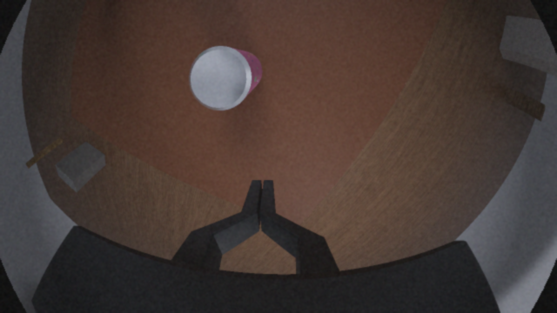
the can depth along approach from fingertips ... 3.9 in
pixel 346,166 depth along approach from fingertips ... 8.6 in
pixel 336,25 depth along approach from fingertips ... 8.8 in
pixel 211,150 depth along approach from fingertips ... 8.5 in
the can offset left or right of the gripper ... 1.8 in left
planar end effector move to pixel 336,25 ... 3.7 in right, 4.9 in up
